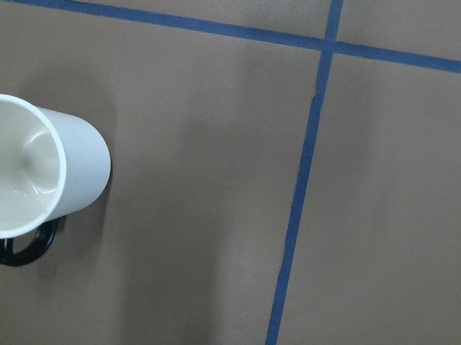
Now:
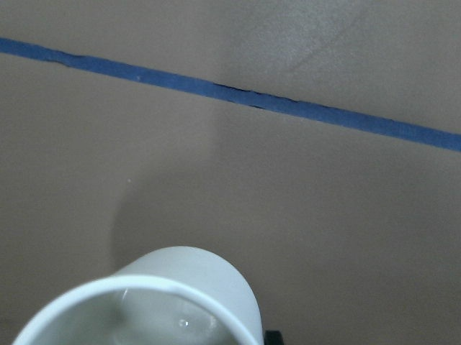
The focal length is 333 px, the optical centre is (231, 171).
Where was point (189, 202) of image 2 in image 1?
[54, 82]
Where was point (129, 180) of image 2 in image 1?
[14, 71]
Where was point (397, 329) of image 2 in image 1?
[190, 154]
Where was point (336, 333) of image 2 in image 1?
[152, 159]
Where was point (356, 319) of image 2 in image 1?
[165, 149]
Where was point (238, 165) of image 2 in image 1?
[83, 55]
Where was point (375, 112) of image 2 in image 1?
[169, 12]
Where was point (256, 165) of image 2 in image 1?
[95, 54]
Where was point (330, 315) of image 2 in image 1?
[148, 149]
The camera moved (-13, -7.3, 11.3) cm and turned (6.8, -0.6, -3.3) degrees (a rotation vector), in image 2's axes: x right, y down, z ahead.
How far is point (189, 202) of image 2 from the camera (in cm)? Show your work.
Match in image 1: (54, 82)
Lens distortion: small
Corrected for the turn = (54, 82) rotated by (-6.8, 0.6, 3.3) degrees = (67, 114)
Shift in x = 67 - 189 = -122 px
Pixels from centre = 67 - 231 = -164 px
Depth = (focal length · move right - pixels from centre · move ahead) / shift = (333 · (-13) - (-164) · 11.3) / (-122) = (-4329 - (-1853.2)) / (-122) = -2475.8 / (-122) = 20.3 cm
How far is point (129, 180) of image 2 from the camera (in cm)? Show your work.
Match in image 1: (14, 71)
Lens distortion: small
Corrected for the turn = (14, 71) rotated by (-6.8, 0.6, 3.3) degrees = (30, 102)
Shift in x = 30 - 129 = -99 px
Pixels from centre = 30 - 231 = -201 px
Depth = (focal length · move right - pixels from centre · move ahead) / shift = (333 · (-13) - (-201) · 11.3) / (-99) = (-4329 - (-2271.3)) / (-99) = -2057.7 / (-99) = 20.8 cm
